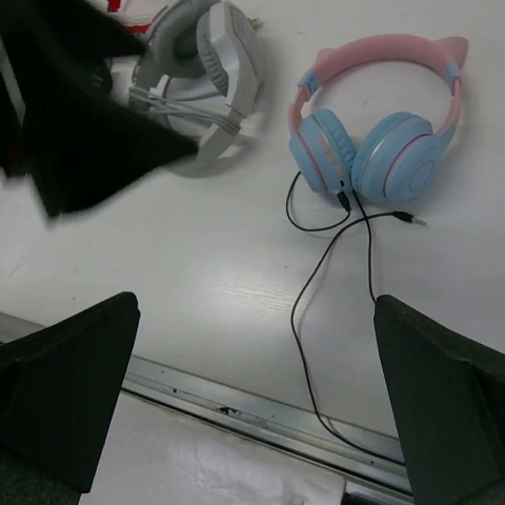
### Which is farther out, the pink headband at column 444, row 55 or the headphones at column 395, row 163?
The pink headband

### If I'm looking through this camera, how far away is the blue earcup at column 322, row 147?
Around 16 in

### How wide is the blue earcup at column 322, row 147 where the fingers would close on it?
Around 2 in

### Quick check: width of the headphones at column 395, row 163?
Around 7 in

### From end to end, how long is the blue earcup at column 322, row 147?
Around 3 in

